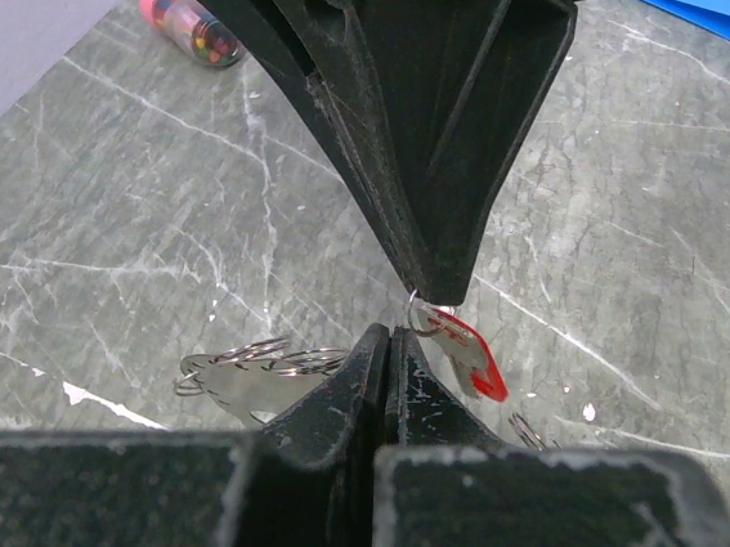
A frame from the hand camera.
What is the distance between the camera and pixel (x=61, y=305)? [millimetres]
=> 396 mm
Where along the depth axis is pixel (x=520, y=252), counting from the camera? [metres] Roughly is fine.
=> 0.32 m
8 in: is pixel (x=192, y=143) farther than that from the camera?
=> yes
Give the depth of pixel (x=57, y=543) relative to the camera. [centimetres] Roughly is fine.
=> 3 cm
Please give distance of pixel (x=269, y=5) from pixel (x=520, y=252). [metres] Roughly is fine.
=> 0.24 m
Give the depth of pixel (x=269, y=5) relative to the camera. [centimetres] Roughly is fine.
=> 11 cm
